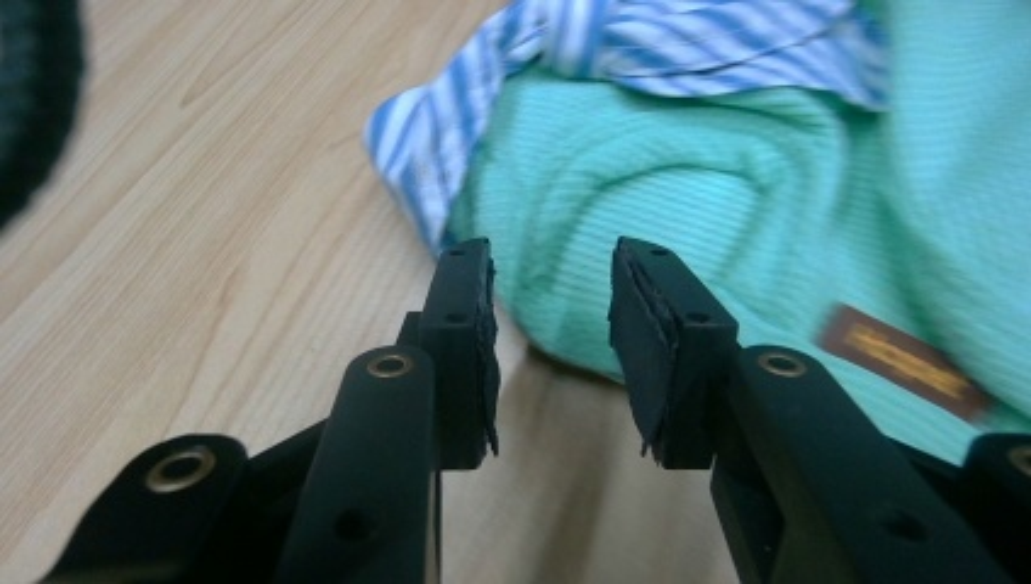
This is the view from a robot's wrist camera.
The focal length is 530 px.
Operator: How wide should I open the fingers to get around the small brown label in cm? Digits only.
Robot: 1.0
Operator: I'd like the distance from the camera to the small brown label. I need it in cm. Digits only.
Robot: 10.3
